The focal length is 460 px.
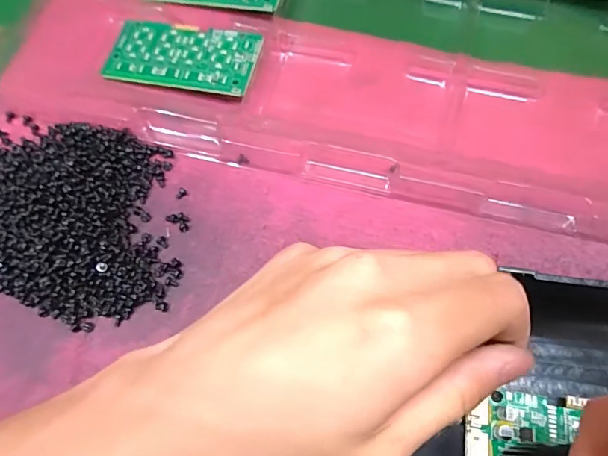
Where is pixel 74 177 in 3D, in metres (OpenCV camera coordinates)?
(-0.127, -0.028, 0.253)

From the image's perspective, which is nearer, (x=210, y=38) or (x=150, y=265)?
(x=150, y=265)

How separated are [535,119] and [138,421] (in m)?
0.27

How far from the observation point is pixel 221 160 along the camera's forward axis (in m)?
0.27

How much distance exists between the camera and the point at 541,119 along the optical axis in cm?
28.3

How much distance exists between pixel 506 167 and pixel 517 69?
70 millimetres

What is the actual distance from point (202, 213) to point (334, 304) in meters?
0.14

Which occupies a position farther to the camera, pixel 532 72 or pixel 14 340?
pixel 532 72

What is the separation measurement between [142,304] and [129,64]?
155 millimetres

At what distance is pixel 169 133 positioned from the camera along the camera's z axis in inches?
10.89

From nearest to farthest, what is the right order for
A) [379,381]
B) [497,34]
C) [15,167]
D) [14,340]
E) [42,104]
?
[379,381] → [14,340] → [15,167] → [42,104] → [497,34]

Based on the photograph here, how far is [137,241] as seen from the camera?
0.25 meters

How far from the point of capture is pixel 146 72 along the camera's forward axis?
0.954 ft

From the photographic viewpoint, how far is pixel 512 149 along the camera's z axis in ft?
0.90

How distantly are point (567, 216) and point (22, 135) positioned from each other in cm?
31.8

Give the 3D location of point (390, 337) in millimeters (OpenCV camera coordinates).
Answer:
(23, 30, 123)

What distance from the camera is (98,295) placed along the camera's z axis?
9.26 inches

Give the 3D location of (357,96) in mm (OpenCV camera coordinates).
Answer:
(32, -80, 288)

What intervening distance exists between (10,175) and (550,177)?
303 millimetres

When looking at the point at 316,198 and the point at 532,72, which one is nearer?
the point at 316,198

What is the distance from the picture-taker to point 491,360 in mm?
148

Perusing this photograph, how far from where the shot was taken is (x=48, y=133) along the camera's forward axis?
278 mm

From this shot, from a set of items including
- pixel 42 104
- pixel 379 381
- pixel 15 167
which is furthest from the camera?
pixel 42 104
